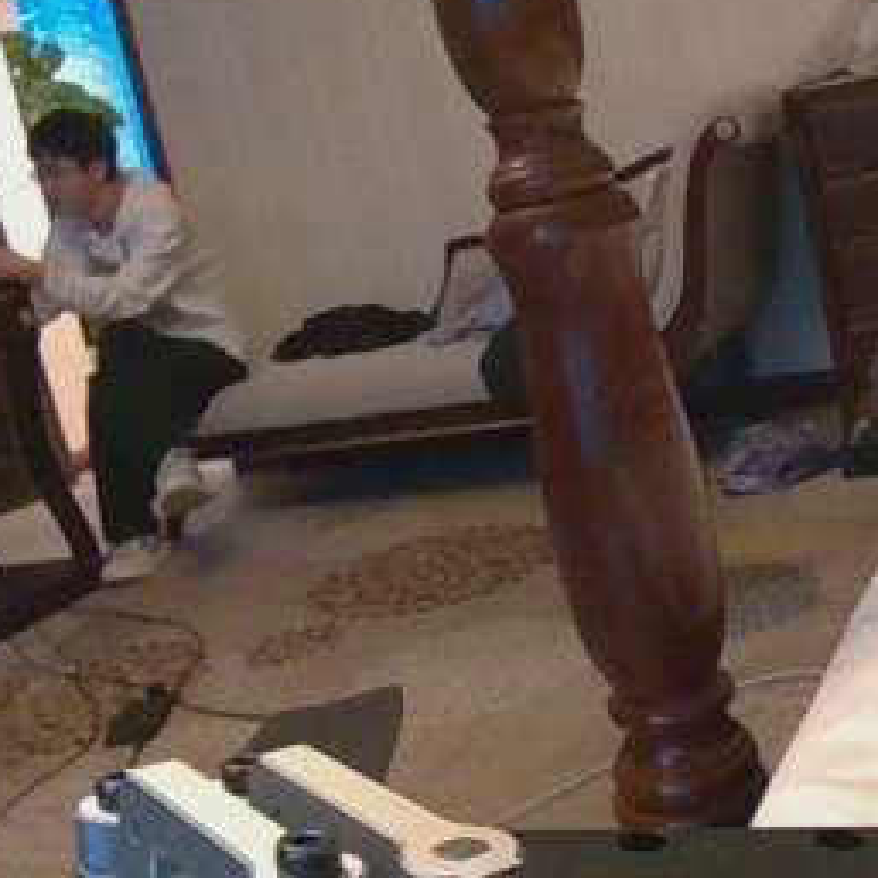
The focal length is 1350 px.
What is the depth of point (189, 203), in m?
4.36
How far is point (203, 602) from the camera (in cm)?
306.7
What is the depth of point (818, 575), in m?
2.56
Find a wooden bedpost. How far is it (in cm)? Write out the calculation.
Location: (568, 251)
Edge pixels: (489, 205), (615, 175)
Size in pixels = √((615 - 489)² + (205 - 175)²) = 130 px
Physical size ≈ 7.3 cm
Distance from the camera = focal length · physical size / size in pixels = 1350 · 7.3 / 130 = 75.8 cm
